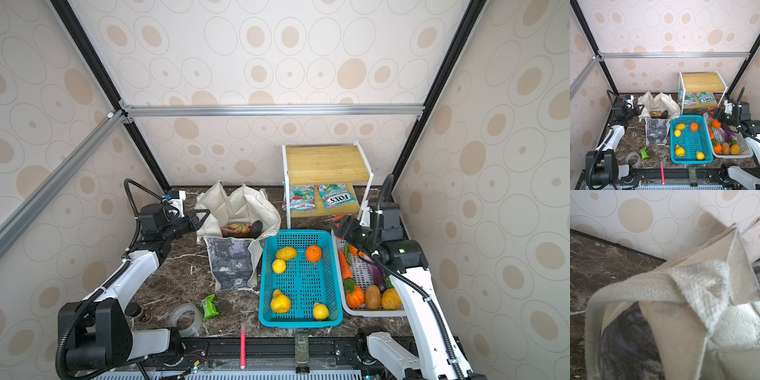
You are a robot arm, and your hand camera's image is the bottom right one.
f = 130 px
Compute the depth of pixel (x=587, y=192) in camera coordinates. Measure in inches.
13.4 in
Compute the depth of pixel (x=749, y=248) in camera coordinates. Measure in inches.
25.4 in
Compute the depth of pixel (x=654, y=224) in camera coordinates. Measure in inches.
17.5 in
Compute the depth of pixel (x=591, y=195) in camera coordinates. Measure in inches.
13.7 in
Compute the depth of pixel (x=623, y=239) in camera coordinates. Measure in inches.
18.3 in
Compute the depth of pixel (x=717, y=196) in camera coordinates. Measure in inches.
15.8 in
